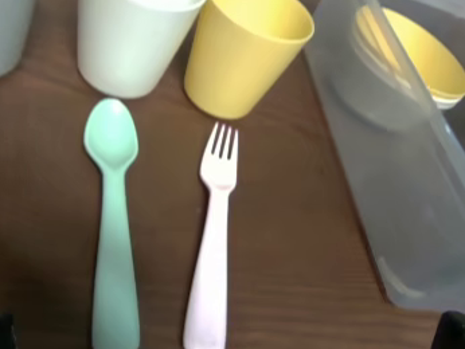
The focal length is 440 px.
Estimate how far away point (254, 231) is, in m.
0.280
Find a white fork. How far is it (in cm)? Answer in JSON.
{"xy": [204, 340], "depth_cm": 21.7}
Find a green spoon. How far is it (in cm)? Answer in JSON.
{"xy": [109, 132], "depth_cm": 27.2}
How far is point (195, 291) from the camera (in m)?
0.233
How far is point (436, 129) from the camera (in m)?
0.255
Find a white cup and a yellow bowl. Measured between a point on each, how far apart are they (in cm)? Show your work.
White cup: pixel (136, 36), depth ≈ 25.4 cm
Yellow bowl: pixel (437, 65), depth ≈ 41.0 cm
Offset in the image plane ≈ 25.6 cm
Depth offset = 41.0 - 25.4 = 15.6 cm
Total distance = √(offset in the image plane² + depth offset²) = √(25.6² + 15.6²) = 30.0 cm
